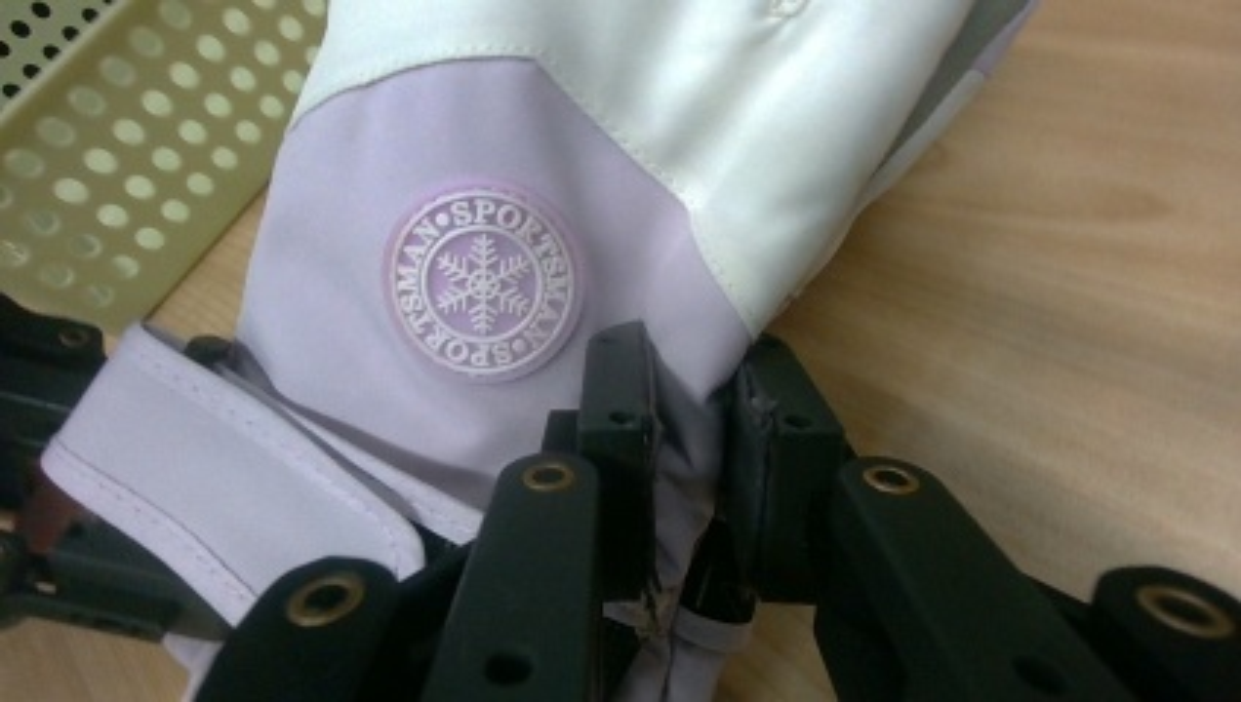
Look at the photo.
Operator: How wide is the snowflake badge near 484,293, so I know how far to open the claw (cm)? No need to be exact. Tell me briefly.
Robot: The span of the snowflake badge near 484,293 from edge to edge is 3 centimetres.
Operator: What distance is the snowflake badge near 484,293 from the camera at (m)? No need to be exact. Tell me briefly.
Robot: The snowflake badge near 484,293 sits 0.09 metres from the camera.
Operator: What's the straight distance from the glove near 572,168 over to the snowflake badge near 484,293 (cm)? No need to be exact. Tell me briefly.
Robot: The 3D distance between the glove near 572,168 and the snowflake badge near 484,293 comes to 2 centimetres.
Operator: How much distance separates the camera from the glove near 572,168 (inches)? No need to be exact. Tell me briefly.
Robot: The camera is separated from the glove near 572,168 by 4 inches.
